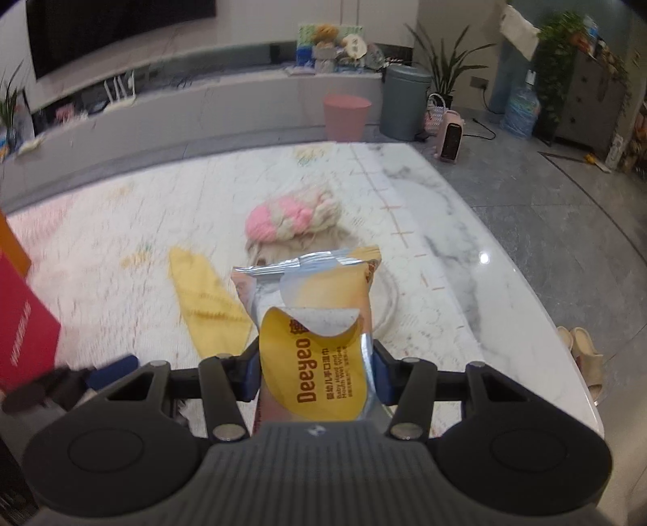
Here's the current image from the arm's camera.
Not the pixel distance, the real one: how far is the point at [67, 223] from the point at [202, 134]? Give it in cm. ~124.5 centimetres
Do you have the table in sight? Yes
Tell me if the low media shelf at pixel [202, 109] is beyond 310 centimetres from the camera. No
